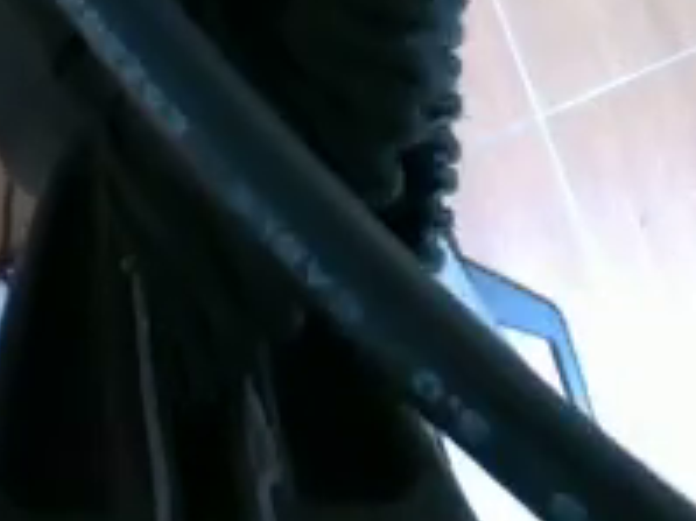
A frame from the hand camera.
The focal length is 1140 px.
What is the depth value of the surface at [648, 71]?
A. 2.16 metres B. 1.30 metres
B
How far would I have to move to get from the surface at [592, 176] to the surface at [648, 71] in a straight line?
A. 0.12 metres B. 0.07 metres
A
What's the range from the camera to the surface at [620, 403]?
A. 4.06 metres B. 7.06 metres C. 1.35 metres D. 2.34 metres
C
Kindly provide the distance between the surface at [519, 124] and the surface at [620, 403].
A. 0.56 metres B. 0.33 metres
B
